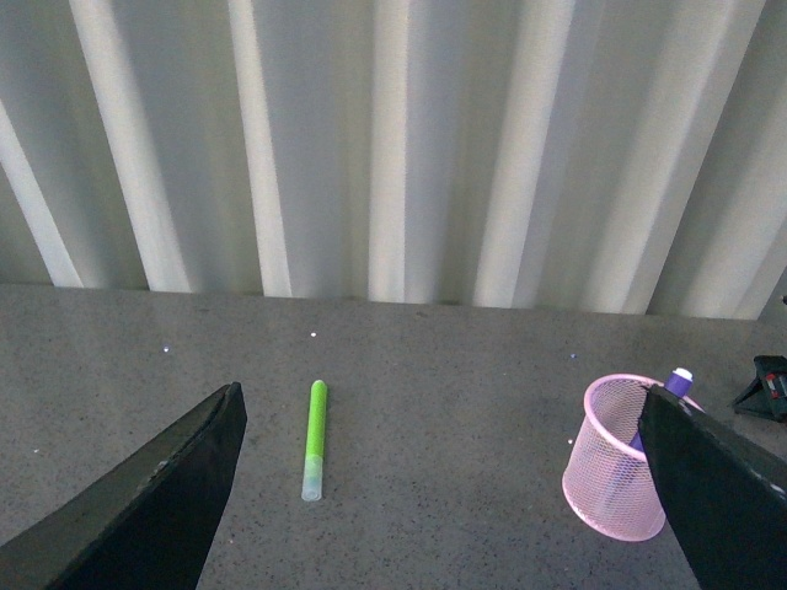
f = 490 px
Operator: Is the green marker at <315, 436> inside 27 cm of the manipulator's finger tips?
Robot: no
